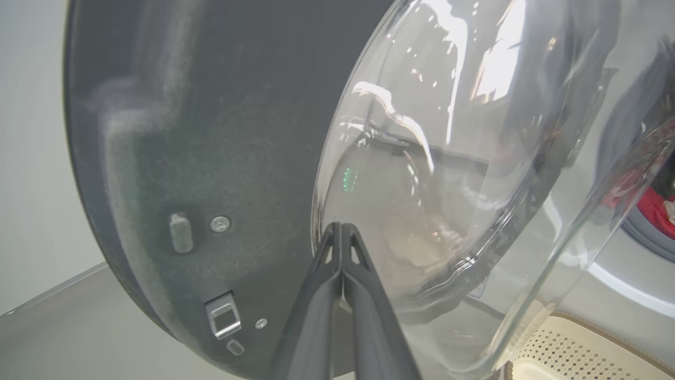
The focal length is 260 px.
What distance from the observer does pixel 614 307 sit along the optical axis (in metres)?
0.365

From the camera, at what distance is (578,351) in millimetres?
417

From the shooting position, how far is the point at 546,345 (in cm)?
44.7
